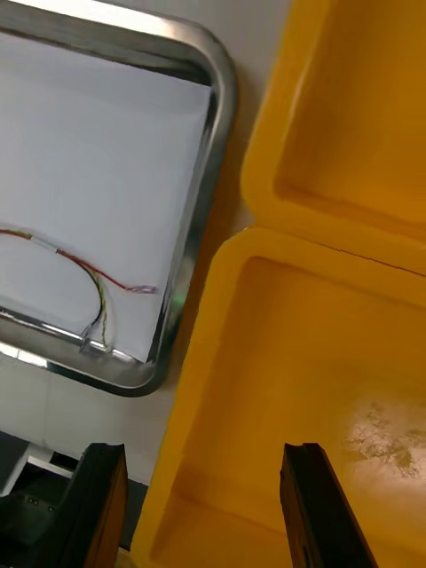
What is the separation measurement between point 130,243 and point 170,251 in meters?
0.032

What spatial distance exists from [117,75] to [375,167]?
17.9cm

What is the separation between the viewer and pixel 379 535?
31.1cm

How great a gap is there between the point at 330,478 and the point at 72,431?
0.328 m

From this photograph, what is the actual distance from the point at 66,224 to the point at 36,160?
0.167ft

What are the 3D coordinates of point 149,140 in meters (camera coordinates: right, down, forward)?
(-0.039, -0.099, 0.241)

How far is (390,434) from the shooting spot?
276 millimetres

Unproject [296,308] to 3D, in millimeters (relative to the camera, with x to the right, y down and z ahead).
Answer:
(67, 18, 259)

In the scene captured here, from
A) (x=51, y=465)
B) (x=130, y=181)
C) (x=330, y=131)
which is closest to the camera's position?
(x=330, y=131)

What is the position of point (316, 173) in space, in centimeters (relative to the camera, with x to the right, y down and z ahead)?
(7.2, -7.2, 22.7)

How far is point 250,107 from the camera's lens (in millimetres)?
225

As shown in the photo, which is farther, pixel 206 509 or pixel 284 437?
pixel 206 509

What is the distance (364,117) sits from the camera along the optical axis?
0.212m

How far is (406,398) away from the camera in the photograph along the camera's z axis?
0.866 feet

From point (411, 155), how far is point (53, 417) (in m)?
0.377

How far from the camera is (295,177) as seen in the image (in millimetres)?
230

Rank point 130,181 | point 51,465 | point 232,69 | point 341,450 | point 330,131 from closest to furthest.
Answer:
point 232,69 < point 330,131 < point 130,181 < point 341,450 < point 51,465

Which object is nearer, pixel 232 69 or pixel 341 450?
pixel 232 69

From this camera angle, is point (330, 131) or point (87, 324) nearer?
point (330, 131)

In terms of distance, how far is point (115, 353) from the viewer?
0.299m

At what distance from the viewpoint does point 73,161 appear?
256 millimetres

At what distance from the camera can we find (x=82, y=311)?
296mm

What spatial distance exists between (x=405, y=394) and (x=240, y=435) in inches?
5.38
